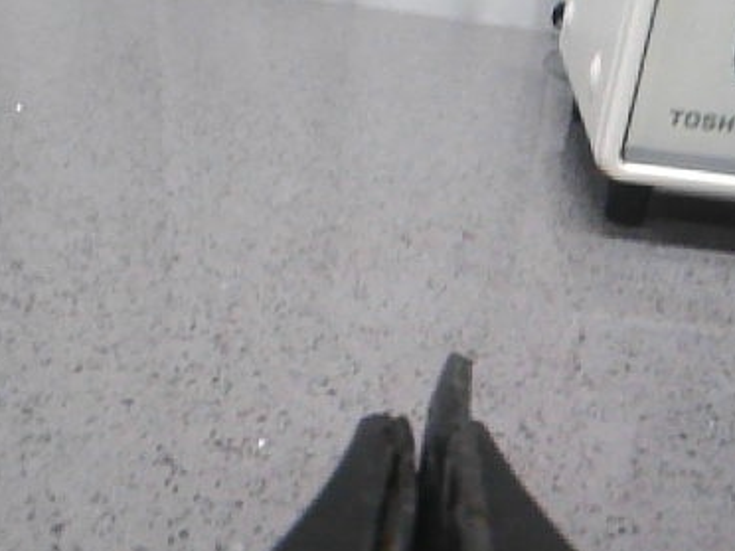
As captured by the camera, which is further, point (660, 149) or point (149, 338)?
point (660, 149)

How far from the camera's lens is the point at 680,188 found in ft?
1.195

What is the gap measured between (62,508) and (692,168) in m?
0.257

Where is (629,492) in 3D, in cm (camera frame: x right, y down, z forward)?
(6.6, 5.5, 24.2)

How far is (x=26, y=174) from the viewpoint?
0.394 m

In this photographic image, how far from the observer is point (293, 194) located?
400 mm

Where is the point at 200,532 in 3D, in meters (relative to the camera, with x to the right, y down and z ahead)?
(-0.037, 0.057, 0.219)

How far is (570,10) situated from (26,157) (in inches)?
11.40

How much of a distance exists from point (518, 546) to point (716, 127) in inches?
12.32

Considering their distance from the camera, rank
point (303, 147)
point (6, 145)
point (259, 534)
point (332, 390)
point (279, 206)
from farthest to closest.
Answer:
point (303, 147) > point (6, 145) > point (279, 206) > point (332, 390) > point (259, 534)

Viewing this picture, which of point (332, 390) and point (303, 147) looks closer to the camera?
point (332, 390)

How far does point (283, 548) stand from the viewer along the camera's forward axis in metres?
0.086

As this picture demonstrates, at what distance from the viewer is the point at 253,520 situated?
22.3 centimetres

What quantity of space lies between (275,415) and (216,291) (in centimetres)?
7.2

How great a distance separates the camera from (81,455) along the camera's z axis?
23.9 centimetres

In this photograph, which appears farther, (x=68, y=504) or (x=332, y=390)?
(x=332, y=390)

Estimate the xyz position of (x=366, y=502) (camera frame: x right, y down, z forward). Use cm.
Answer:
(0.0, 2.2, 9.6)

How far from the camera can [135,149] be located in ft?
1.418

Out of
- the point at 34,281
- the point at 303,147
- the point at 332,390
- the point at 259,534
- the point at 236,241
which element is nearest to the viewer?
the point at 259,534

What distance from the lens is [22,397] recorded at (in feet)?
0.850

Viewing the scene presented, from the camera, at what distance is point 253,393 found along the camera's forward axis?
0.879 feet

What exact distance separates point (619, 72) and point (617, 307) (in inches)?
3.69

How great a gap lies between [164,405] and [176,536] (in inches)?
1.97
